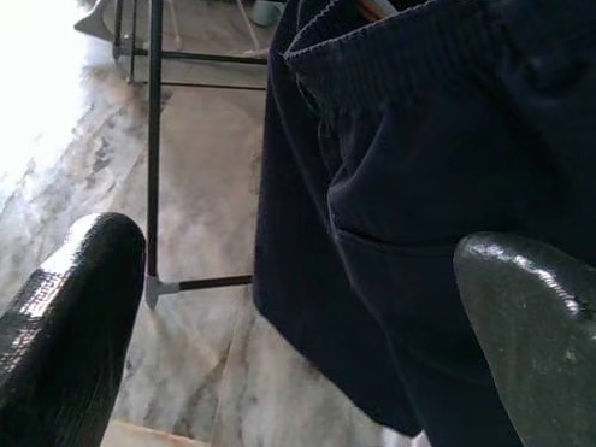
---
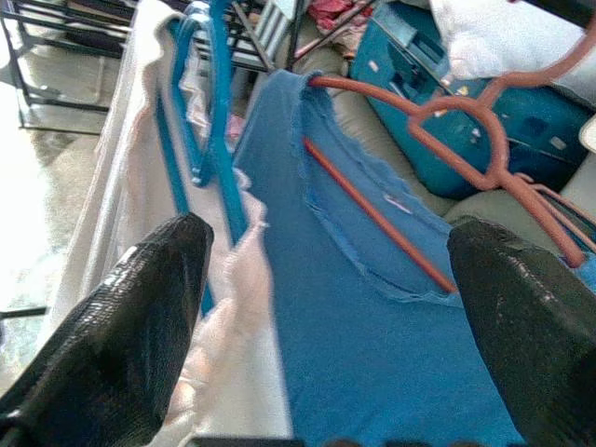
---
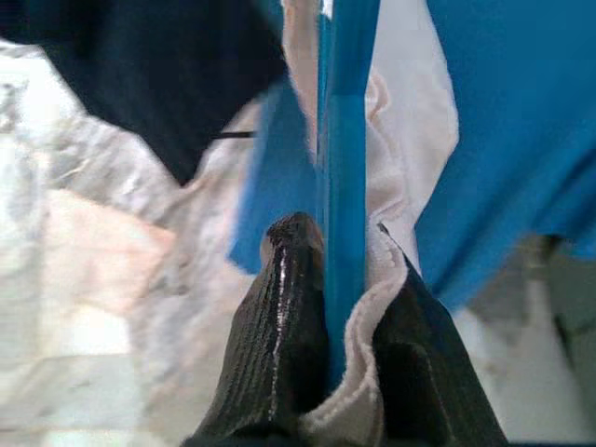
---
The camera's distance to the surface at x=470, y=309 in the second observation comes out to 9.2 centimeters.
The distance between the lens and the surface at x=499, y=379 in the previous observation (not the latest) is 8.1 centimeters.
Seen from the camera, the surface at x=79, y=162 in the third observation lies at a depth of 91.6 centimeters.
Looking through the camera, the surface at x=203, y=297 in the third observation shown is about 77.3 centimeters away.
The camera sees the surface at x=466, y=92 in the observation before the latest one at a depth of 74.3 centimeters.
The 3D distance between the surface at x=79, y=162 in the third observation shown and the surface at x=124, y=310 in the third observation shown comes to 40.6 centimeters.
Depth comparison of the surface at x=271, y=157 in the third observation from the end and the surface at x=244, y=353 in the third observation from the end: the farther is the surface at x=244, y=353 in the third observation from the end.
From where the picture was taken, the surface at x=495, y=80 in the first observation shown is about 15.4 centimeters away.
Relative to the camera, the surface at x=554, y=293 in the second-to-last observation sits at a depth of 6.6 centimeters.
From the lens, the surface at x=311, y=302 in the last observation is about 6.2 centimeters away.
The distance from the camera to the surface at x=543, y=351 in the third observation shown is 79.7 centimeters.
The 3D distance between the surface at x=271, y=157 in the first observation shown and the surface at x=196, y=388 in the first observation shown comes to 55.5 centimeters.
